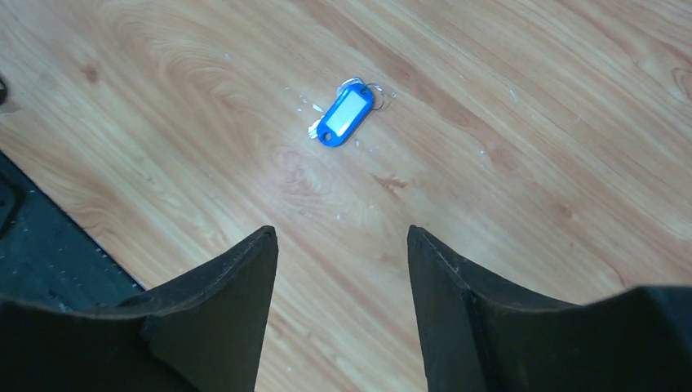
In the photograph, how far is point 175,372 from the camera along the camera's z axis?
63mm

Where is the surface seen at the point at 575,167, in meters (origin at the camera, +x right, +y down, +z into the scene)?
(0.145, -0.016, 0.216)

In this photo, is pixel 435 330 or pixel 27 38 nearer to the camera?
pixel 435 330

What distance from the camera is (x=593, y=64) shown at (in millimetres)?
208

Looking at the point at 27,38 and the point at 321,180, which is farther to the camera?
the point at 27,38

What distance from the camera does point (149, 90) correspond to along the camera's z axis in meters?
0.277

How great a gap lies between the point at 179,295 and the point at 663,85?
26.9 centimetres

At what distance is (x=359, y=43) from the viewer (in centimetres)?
23.8

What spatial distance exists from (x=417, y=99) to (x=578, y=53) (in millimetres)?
99

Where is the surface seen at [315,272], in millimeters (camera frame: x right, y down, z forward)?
(-20, 58, 261)

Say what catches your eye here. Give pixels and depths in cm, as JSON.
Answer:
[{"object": "key", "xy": [346, 114], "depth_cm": 24.0}]

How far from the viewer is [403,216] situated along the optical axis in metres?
0.242

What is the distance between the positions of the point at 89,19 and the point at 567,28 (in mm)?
353

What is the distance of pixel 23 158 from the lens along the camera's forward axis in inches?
12.30

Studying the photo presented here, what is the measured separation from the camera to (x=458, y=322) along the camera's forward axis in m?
0.082

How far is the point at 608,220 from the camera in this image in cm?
21.5

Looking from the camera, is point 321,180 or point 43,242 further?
point 43,242

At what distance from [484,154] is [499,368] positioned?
186 mm
